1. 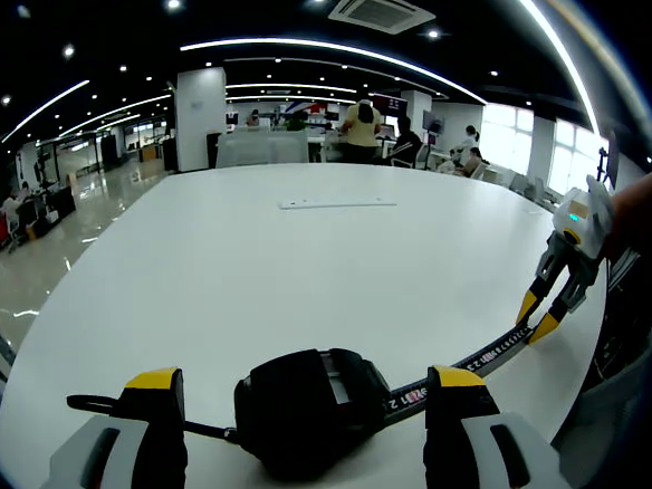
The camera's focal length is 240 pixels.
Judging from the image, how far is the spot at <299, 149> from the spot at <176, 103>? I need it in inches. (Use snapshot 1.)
204.6
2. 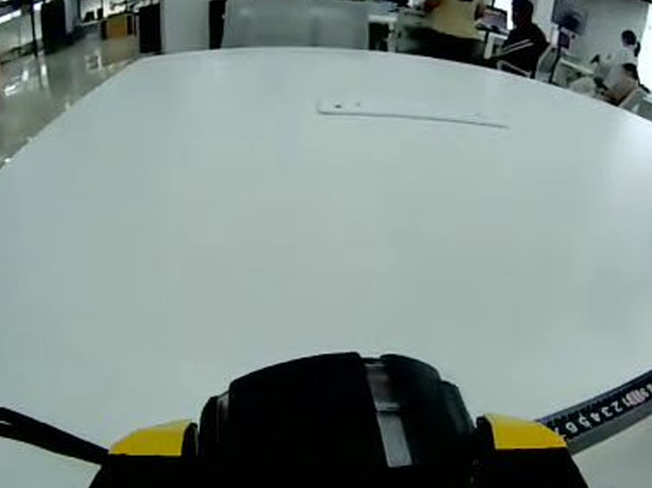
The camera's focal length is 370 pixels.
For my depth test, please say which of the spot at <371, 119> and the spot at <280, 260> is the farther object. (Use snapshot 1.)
spot at <371, 119>
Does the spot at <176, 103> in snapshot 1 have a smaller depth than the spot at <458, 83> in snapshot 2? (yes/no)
No
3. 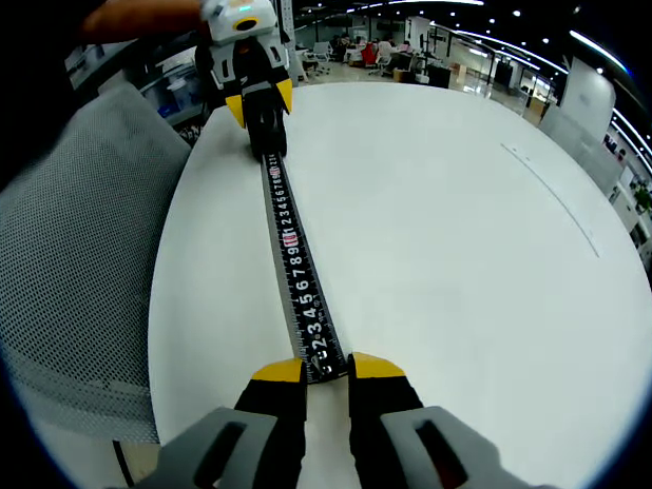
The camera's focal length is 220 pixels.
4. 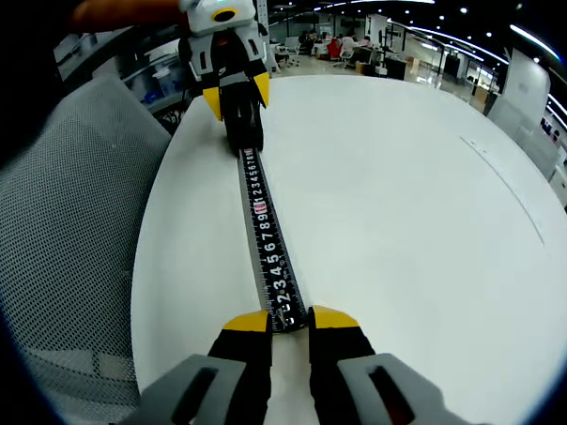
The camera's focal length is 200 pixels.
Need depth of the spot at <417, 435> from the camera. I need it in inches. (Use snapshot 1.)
5.0
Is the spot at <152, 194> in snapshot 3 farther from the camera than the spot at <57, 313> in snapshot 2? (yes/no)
Yes
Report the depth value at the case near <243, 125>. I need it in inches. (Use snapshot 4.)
8.4
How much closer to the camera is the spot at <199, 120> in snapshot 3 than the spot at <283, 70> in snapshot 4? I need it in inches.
100.9
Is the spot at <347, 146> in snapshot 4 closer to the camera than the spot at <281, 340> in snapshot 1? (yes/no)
No
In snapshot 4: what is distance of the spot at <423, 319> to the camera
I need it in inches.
4.2
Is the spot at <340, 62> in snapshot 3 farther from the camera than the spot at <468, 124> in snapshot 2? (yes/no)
Yes
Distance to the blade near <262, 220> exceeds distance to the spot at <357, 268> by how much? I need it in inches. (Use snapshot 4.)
1.0
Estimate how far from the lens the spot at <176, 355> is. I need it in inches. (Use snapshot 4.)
4.2
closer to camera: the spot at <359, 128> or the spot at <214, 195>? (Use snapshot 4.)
spot at <214, 195>
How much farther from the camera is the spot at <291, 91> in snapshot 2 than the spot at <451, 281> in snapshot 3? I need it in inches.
15.8
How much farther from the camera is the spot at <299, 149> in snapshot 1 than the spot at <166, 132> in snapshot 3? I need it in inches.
36.5
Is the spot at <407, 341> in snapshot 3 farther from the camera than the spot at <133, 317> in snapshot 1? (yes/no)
No
